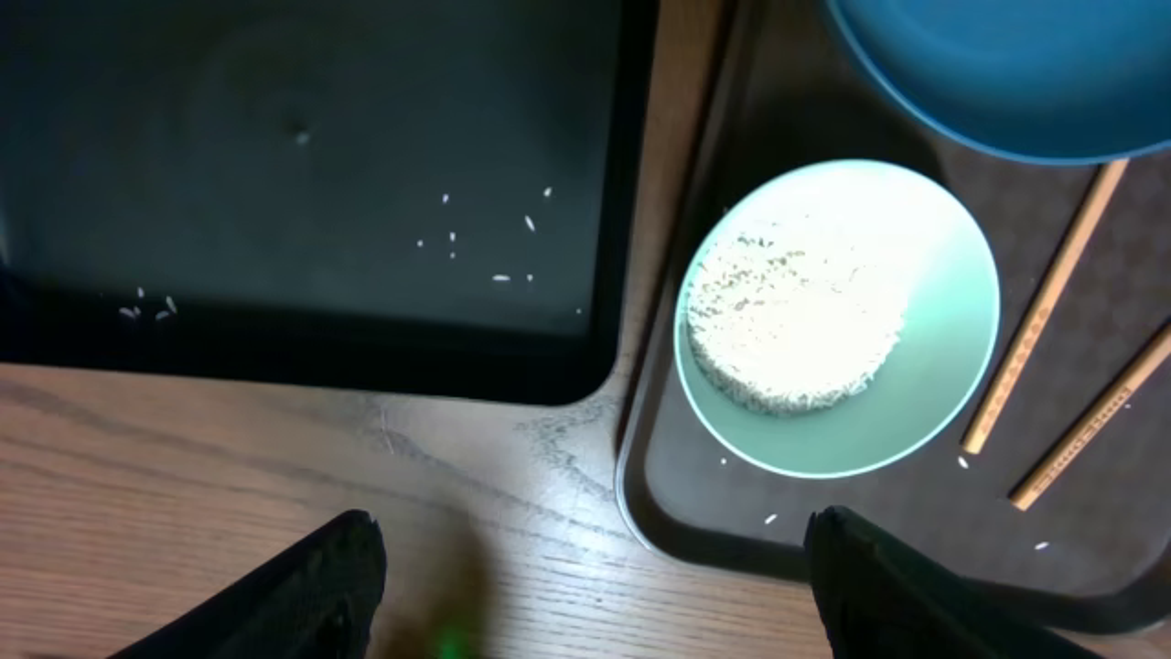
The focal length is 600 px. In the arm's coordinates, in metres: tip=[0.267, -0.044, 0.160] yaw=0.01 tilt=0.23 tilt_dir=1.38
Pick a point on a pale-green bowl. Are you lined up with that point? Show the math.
Pale-green bowl: pixel (835, 442)
Where the gripper would land: (570, 318)
Offset right in the picture ≈ 0.110 m
Offset up in the picture ≈ -0.046 m
Picture right, in the arm's axes = (cos(yaw), sin(yaw)) = (cos(0.01), sin(0.01)) = (1.000, 0.010)
Picture up, in the arm's axes = (-sin(yaw), cos(yaw)) = (-0.010, 1.000)
Move = offset right × picture right + offset up × picture up = 0.110 × (1.000, 0.010) + (-0.046) × (-0.010, 1.000) = (0.110, -0.045) m
Goal = tip + move = (0.267, -0.044) + (0.110, -0.045) = (0.377, -0.089) m
Distance to move = √(0.110² + (-0.045)²) = 0.119 m
Lined up (within 0.02 m)? 0.119 ≥ 0.02, so no
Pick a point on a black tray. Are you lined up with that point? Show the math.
Black tray: pixel (242, 138)
Where the gripper would land: (570, 318)
Offset right in the picture ≈ -0.132 m
Offset up in the picture ≈ 0.073 m
Picture right, in the arm's axes = (cos(yaw), sin(yaw)) = (cos(0.01), sin(0.01)) = (1.000, 0.010)
Picture up, in the arm's axes = (-sin(yaw), cos(yaw)) = (-0.010, 1.000)
Move = offset right × picture right + offset up × picture up = -0.132 × (1.000, 0.010) + 0.073 × (-0.010, 1.000) = (-0.133, 0.072) m
Goal = tip + move = (0.267, -0.044) + (-0.133, 0.072) = (0.134, 0.028) m
Distance to move = √((-0.133)² + 0.072²) = 0.151 m
Lined up (within 0.02 m)? 0.151 ≥ 0.02, so no
